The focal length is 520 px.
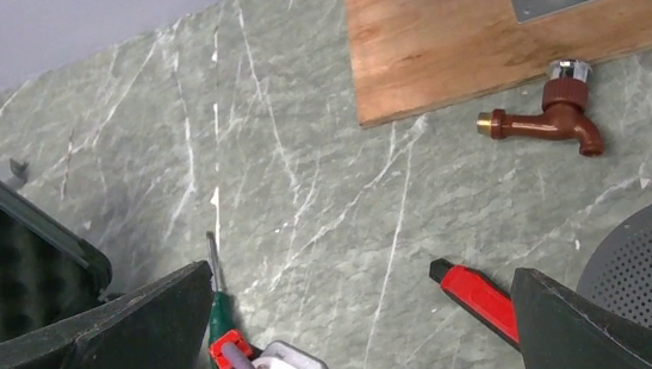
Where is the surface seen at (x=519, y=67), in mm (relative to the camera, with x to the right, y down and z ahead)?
(182, -110, 474)

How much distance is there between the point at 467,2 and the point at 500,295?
0.304 metres

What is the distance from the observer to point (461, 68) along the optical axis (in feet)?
1.638

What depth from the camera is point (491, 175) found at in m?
0.453

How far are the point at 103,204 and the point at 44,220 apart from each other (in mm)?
133

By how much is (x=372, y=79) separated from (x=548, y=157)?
7.77 inches

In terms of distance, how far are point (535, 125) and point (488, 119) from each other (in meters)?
0.042

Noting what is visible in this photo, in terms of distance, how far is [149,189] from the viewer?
620mm

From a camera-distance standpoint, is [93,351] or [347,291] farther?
[347,291]

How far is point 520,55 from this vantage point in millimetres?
478

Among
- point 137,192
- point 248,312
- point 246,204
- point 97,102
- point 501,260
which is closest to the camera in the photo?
point 501,260

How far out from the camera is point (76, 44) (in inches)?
29.91

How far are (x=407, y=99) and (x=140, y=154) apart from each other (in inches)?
13.28

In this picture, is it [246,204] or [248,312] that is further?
[246,204]

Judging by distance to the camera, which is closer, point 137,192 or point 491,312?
point 491,312

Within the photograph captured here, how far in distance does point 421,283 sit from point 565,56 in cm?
24.6

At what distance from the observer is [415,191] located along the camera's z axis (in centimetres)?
47.9

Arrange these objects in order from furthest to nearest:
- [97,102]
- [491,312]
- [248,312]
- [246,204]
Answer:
[97,102] → [246,204] → [248,312] → [491,312]

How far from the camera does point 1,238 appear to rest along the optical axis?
505mm

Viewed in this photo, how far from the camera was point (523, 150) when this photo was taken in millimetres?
450

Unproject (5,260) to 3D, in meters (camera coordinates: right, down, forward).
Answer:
(-0.298, 0.072, 0.510)

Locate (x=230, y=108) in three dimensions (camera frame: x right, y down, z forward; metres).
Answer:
(-0.108, -0.087, 0.618)

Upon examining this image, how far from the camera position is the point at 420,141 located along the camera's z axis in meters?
0.497
